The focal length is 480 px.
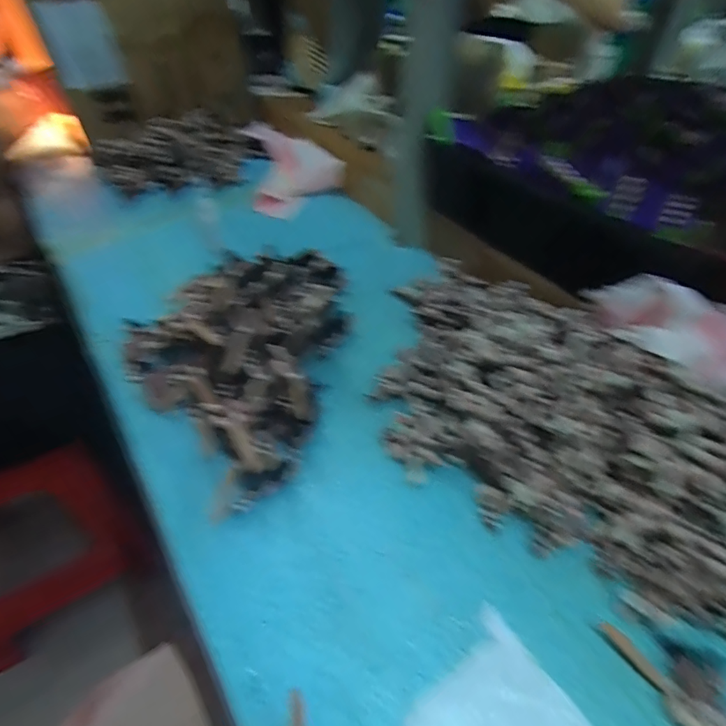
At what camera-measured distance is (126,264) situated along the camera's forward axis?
0.685 m

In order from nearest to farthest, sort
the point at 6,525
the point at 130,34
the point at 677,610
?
the point at 677,610 → the point at 130,34 → the point at 6,525

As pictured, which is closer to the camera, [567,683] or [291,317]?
[567,683]

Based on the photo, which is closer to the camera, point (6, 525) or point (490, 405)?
point (490, 405)

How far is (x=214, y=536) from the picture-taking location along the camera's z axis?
36.3 cm

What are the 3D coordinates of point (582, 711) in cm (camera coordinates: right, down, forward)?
(13.7, 21.7, 29.6)

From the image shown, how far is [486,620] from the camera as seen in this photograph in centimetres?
33.0

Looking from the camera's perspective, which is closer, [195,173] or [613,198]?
[613,198]

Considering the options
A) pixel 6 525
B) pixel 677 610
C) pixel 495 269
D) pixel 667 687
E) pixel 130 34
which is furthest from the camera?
pixel 6 525

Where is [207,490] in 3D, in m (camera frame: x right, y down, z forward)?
(-0.125, 0.103, 0.383)

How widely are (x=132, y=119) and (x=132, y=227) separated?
0.241 meters

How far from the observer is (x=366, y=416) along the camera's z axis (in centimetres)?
43.7

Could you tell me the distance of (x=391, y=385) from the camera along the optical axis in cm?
45.0

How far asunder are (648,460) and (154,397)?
41.9cm

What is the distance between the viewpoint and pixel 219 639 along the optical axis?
31.9cm

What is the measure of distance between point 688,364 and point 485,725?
30.0 centimetres

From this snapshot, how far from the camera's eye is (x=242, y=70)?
2.876 ft

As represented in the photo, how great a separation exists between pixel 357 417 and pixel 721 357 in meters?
0.304

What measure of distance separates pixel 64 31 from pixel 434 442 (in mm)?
742

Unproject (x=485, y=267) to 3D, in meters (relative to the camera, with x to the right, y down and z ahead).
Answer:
(0.146, -0.113, 0.567)

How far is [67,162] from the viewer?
0.771 m

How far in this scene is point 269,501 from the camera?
0.385 meters

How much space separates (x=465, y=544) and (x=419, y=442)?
0.087 m
